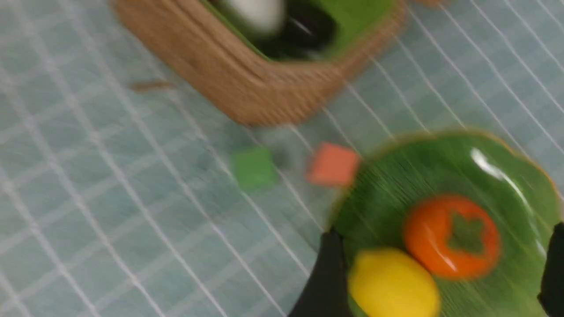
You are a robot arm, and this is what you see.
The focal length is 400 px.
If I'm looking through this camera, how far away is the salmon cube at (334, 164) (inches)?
15
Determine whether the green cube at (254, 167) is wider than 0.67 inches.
Yes
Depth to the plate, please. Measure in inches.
16
